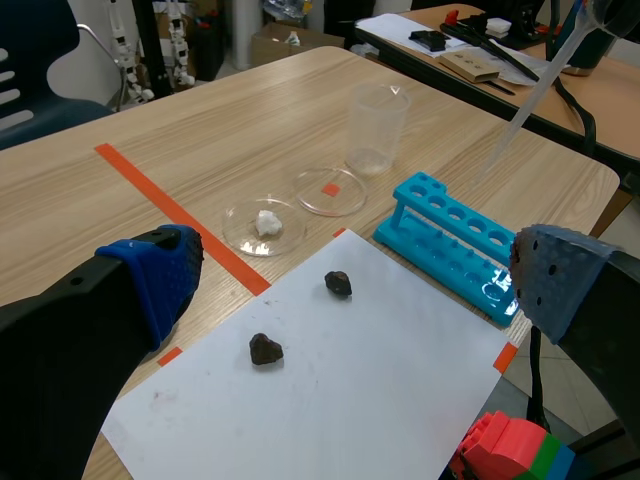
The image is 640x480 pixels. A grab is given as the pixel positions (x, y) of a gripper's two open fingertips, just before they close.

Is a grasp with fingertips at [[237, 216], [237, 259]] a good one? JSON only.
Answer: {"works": false, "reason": "misses"}

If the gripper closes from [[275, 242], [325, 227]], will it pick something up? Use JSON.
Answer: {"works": false, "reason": "misses"}

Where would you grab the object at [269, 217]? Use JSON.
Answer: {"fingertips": [[246, 226], [290, 226]]}

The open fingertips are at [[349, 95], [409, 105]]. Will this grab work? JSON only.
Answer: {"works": false, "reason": "misses"}

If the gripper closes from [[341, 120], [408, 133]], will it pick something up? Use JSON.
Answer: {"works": true}

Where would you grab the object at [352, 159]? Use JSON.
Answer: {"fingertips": [[342, 112], [411, 126]]}

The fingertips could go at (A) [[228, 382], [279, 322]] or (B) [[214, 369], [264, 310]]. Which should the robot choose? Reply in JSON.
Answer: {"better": "A", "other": "misses"}

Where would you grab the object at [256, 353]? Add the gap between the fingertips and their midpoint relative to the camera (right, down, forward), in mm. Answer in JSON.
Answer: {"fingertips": [[251, 377], [276, 335]], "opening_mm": 44, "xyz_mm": [-49, 91, 330]}

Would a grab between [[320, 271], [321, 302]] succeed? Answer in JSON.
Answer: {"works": false, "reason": "slips"}

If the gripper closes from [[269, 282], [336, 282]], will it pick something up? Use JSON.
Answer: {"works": false, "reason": "finger_hits_object"}

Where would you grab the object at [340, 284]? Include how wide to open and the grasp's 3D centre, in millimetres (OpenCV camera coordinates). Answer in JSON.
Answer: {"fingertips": [[304, 284], [370, 285]], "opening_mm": 66, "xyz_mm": [14, 38, 390]}

